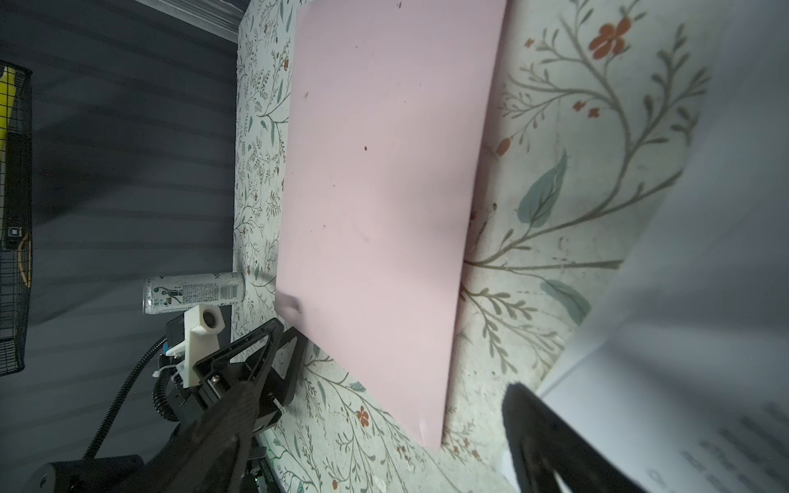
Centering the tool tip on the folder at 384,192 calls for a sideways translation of 4 mm right.
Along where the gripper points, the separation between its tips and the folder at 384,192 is 130 mm.
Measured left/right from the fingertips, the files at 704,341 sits 102 mm right.
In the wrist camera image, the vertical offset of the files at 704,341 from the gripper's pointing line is 23 mm up.
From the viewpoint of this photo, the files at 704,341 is 86 mm away.
